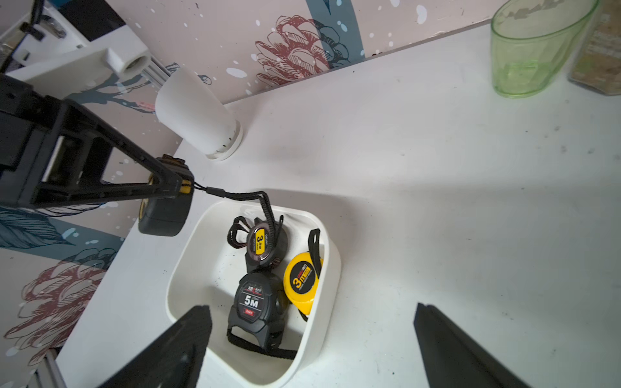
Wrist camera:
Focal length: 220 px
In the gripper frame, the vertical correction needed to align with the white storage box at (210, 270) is 0.19 metres down.
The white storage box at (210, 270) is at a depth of 0.37 metres.
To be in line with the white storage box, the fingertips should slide 0.17 metres left.
